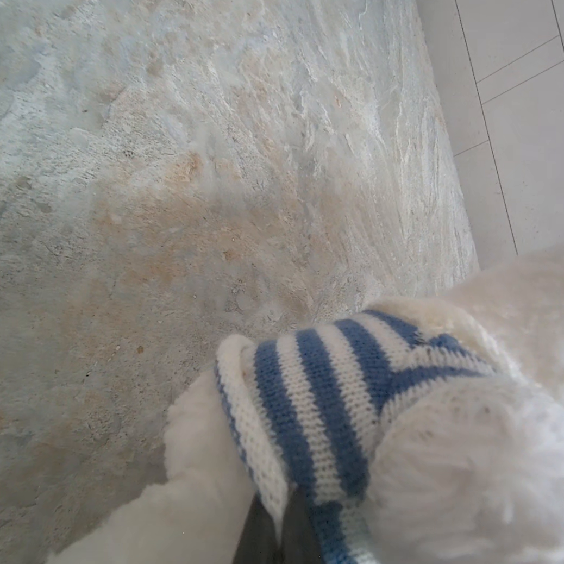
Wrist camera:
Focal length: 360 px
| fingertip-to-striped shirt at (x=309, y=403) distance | 0.028 meters |
